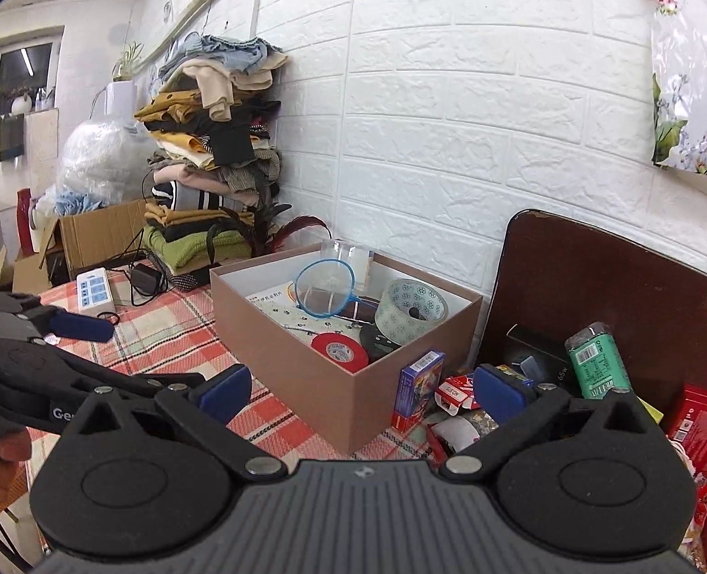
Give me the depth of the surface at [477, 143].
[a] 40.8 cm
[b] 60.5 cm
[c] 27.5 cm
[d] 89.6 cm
a
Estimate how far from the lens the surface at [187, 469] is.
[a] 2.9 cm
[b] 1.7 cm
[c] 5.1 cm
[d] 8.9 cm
c
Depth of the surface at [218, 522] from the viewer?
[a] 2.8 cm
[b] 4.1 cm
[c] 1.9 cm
b
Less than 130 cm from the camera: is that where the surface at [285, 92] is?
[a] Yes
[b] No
a
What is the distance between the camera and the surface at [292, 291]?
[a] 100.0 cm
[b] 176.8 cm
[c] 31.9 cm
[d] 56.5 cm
d
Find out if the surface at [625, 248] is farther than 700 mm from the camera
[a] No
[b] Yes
a
